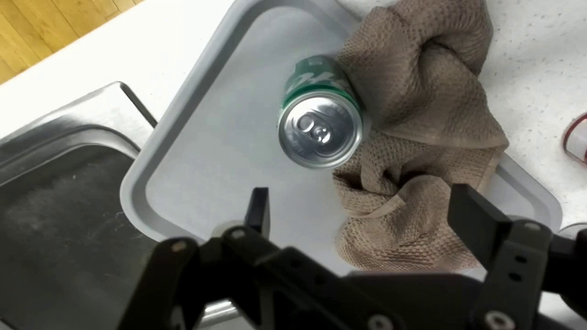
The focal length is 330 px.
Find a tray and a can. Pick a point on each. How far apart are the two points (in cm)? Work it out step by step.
Tray: at (213, 156), depth ≈ 33.8 cm
Can: at (321, 118), depth ≈ 20.8 cm
Gap in the image plane ≈ 10.2 cm
Depth gap = 33.8 − 20.8 = 13.0 cm
Straight-line distance = √(gap in the image plane² + depth gap²) = √(10.2² + 13.0²) = 16.5 cm
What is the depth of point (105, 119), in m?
0.322
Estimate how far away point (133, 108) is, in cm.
31.6
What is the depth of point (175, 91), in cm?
31.0
